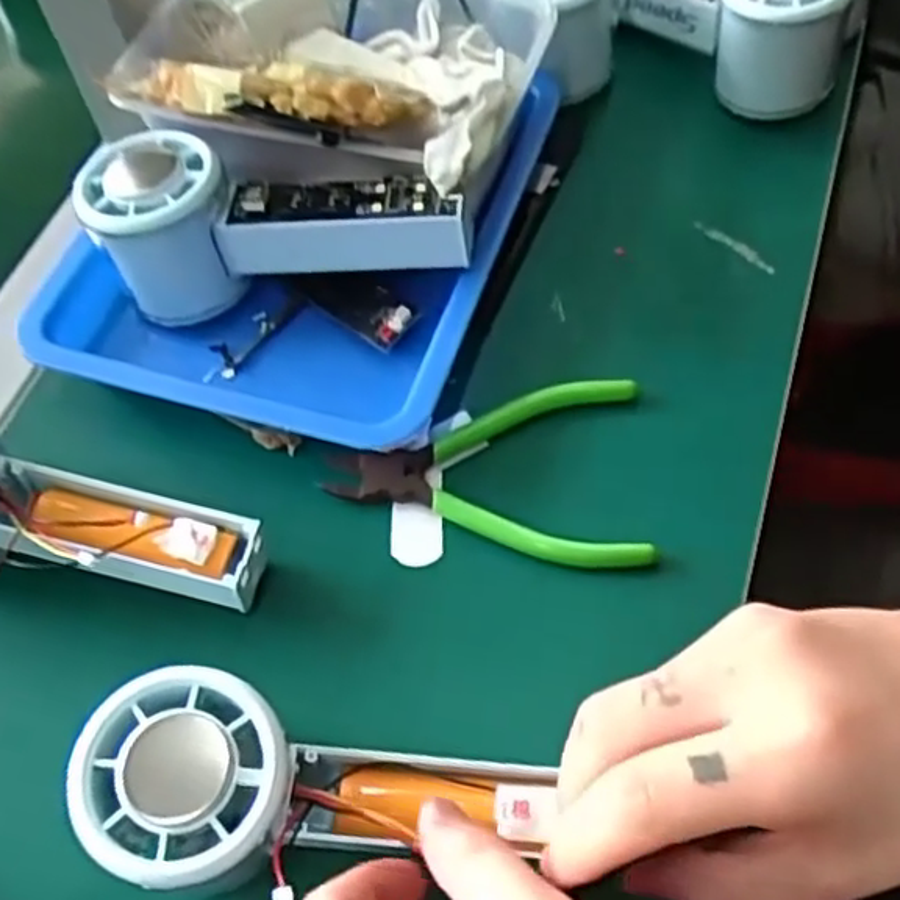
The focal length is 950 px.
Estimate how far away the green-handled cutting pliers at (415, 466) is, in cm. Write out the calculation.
Opposite edges: (327, 485), (657, 559)
Real size across the view ≈ 12.9 cm
Apparent size = √((657 - 327)² + (559 - 485)²) = 338 px
Depth = focal length × real size / apparent size = 950 × 12.9 / 338 = 36.3 cm
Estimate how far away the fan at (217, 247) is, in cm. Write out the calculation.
Opposite edges: (118, 270), (462, 196)
Real size across the view ≈ 14.5 cm
Apparent size = √((462 - 118)² + (270 - 196)²) = 352 px
Depth = focal length × real size / apparent size = 950 × 14.5 / 352 = 39.1 cm
